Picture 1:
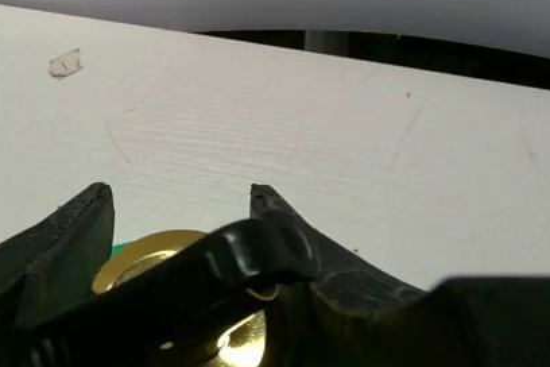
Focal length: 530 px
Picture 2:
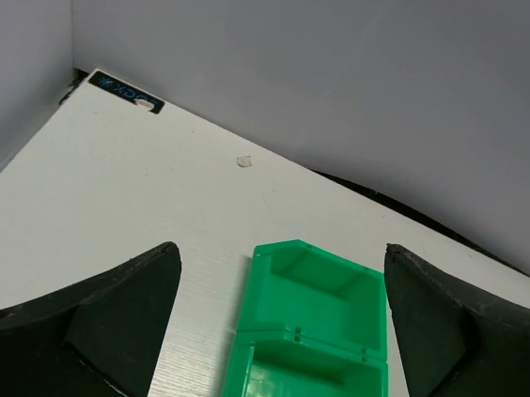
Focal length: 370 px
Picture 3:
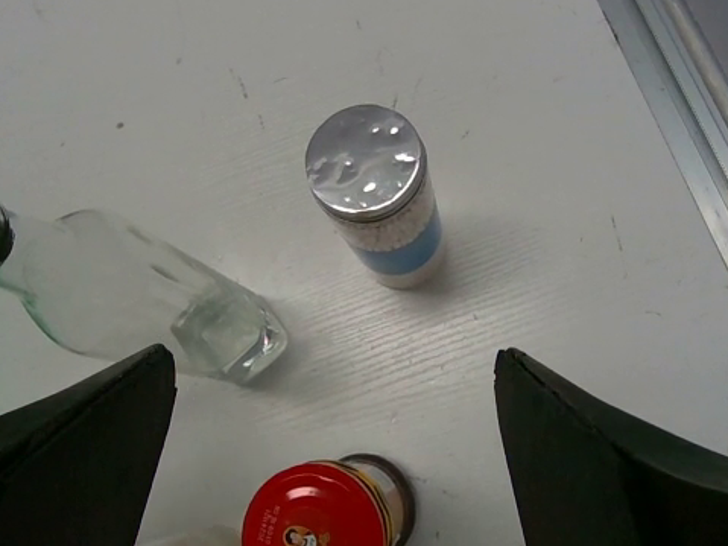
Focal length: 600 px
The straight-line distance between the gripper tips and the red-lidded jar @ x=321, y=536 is 0.143 m.
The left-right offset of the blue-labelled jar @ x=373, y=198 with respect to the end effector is 0.012 m right.
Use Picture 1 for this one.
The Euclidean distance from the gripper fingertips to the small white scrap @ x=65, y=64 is 0.306 m.
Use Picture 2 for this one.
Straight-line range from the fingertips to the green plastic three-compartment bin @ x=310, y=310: 0.392 m.
